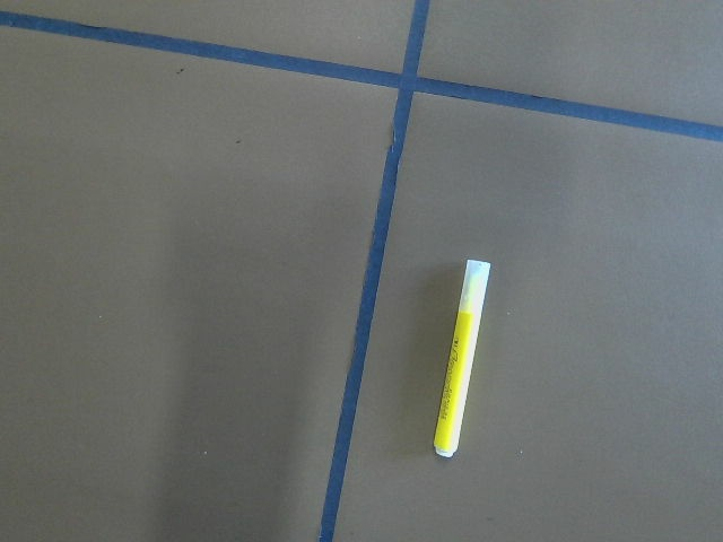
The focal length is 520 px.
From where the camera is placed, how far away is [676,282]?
1.162 ft

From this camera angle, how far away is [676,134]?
1.165 ft

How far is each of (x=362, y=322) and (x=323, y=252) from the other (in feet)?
0.18

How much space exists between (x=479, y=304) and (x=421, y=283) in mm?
41

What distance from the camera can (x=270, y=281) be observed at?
36.5 centimetres

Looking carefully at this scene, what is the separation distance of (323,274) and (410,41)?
17.3 centimetres

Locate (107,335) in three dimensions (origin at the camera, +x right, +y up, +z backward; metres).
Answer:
(-0.180, -0.047, -0.369)

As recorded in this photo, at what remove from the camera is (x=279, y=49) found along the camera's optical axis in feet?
1.20

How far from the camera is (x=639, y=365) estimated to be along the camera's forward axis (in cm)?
35.5

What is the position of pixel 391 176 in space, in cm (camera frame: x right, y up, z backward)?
(2.0, 6.4, -36.2)

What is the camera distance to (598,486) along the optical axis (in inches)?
13.97

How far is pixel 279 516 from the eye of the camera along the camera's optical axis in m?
0.36

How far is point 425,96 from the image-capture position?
0.36 metres

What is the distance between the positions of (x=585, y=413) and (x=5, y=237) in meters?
0.42

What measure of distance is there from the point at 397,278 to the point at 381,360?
58mm

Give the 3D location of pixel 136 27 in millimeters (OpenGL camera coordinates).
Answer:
(-161, 172, -370)

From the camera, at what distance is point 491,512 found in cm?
35.8

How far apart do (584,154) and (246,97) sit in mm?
237
